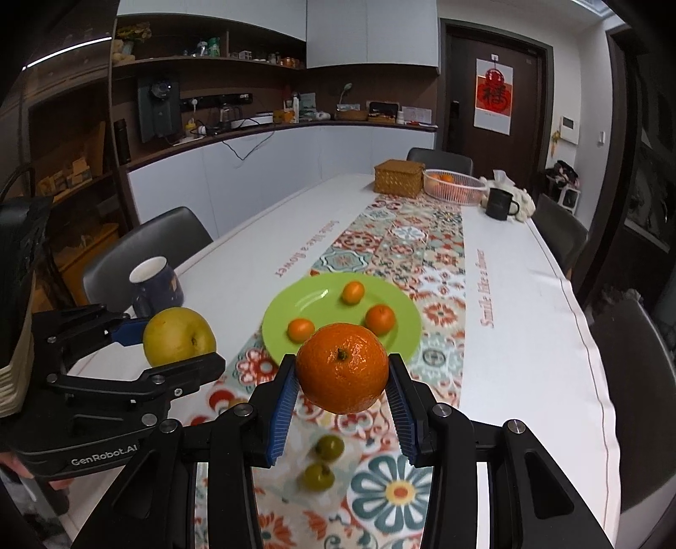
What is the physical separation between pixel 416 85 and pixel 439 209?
157.9 cm

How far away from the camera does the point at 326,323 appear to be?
36.8 centimetres

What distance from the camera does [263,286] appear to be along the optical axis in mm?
447

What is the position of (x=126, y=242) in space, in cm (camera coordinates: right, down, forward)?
(-49.1, -11.0, 43.5)

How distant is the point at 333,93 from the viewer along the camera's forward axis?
178.0cm

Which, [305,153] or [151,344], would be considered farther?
[305,153]

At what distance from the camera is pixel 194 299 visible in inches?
16.43

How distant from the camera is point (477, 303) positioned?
0.41 meters

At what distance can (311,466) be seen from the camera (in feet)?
0.64

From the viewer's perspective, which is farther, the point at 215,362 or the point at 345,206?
the point at 345,206

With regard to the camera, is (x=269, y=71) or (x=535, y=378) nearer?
(x=535, y=378)

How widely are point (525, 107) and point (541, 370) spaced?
2355 millimetres

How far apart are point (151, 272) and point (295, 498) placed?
41.2 cm

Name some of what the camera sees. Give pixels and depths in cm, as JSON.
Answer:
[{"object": "plate", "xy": [402, 333], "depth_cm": 33.8}]

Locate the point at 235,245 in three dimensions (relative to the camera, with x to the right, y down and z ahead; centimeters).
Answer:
(-25.3, -10.9, 58.0)

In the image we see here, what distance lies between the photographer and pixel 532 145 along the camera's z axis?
153.8cm

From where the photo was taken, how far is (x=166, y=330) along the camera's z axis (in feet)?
0.41

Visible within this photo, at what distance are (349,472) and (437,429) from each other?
0.20m
